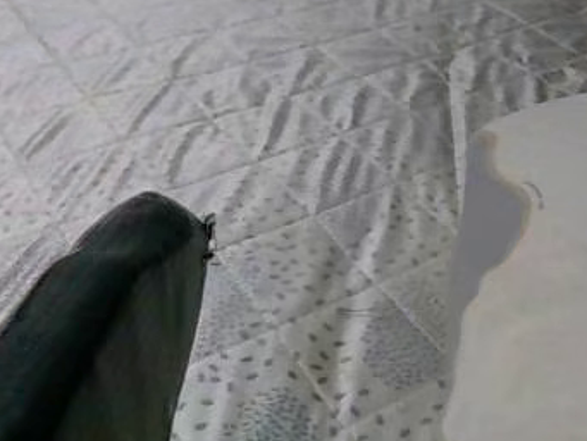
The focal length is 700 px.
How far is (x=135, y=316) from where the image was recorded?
77 mm

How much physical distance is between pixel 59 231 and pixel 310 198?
0.222 meters

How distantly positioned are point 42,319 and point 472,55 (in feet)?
2.861

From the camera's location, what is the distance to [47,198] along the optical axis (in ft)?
2.223

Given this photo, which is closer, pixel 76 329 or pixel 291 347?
pixel 76 329

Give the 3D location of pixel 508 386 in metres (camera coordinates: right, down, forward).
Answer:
(0.110, 0.086, 0.352)

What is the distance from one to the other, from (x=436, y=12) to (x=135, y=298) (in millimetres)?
965

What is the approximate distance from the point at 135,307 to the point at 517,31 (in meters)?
0.939

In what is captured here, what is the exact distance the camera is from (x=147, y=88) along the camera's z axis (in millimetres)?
823

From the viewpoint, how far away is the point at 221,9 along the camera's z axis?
97.7 centimetres

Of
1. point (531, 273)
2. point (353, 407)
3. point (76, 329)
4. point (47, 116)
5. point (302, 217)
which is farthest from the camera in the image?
point (47, 116)

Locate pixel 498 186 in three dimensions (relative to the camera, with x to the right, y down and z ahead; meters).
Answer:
(0.149, -0.024, 0.499)

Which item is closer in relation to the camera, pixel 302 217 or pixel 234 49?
pixel 302 217

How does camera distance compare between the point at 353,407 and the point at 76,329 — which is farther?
the point at 353,407

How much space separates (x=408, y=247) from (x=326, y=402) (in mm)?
176

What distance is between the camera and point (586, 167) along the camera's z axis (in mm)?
446

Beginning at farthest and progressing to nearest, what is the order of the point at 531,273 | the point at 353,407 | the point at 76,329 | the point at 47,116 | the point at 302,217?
1. the point at 47,116
2. the point at 302,217
3. the point at 353,407
4. the point at 531,273
5. the point at 76,329

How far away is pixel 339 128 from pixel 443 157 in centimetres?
11.7

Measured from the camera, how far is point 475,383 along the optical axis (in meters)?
0.378

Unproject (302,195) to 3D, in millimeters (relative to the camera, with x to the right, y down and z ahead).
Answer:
(9, -23, 675)

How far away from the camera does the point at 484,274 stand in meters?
0.439

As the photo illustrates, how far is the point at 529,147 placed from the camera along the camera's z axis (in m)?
0.512

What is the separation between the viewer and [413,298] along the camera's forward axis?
1.881ft
